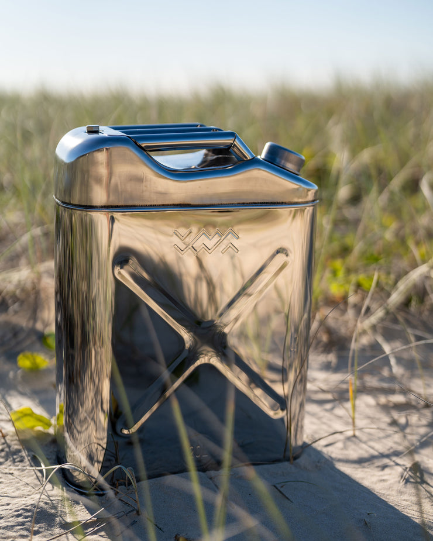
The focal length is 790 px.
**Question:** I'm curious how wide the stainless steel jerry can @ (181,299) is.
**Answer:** 33.2cm

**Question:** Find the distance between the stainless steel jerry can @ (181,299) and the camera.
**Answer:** 103.1cm

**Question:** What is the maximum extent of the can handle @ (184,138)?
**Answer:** 18.7cm

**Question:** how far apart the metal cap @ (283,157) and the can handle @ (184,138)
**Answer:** 13.9cm

